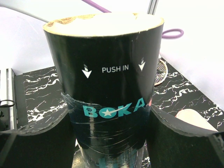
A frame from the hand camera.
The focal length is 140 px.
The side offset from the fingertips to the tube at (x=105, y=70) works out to 0.2 cm to the left.
